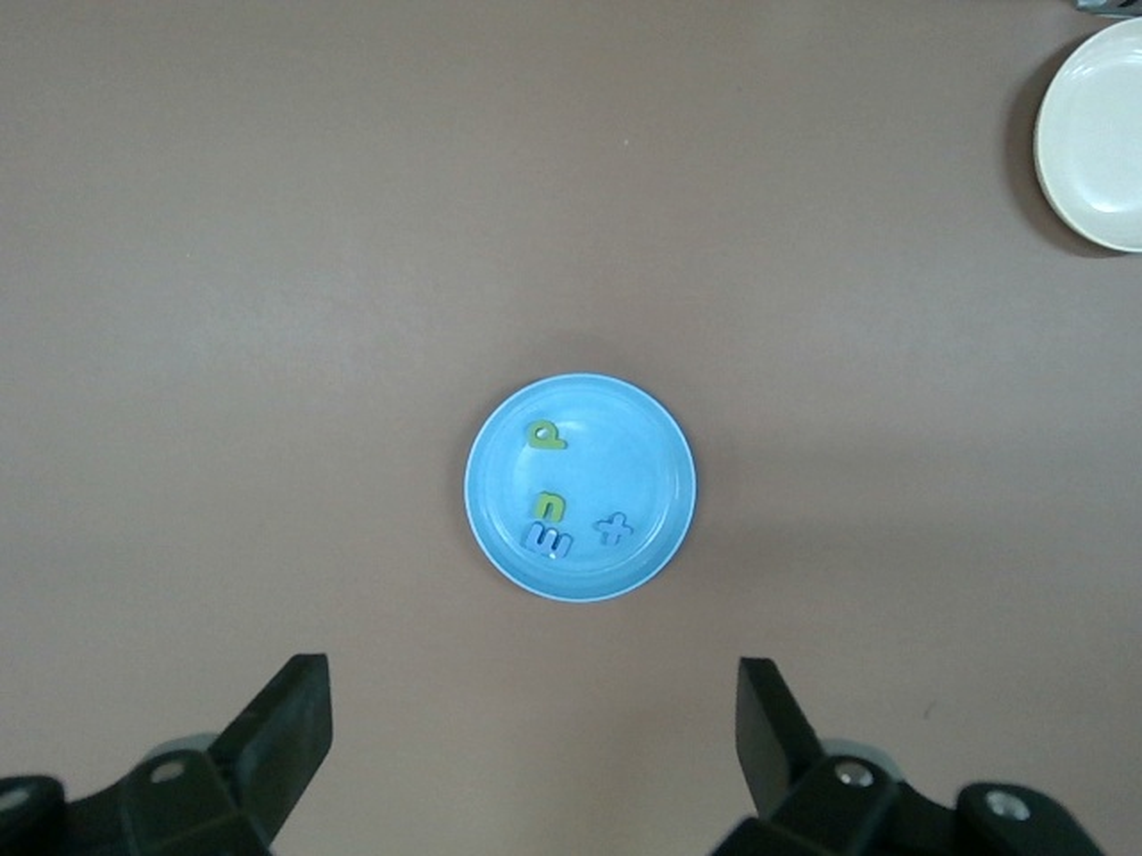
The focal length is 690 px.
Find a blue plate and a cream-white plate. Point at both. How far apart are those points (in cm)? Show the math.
Blue plate: pixel (630, 446), depth ≈ 61.7 cm
Cream-white plate: pixel (1100, 132), depth ≈ 61.0 cm
Difference across the image ≈ 50.1 cm
Depth difference = 61.7 - 61.0 = 0.7 cm
Distance = √(difference across the image² + depth difference²) = √(50.1² + 0.7²) = 50.1 cm
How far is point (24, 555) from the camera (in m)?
0.601
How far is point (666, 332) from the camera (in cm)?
61.7
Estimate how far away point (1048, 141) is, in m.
0.603
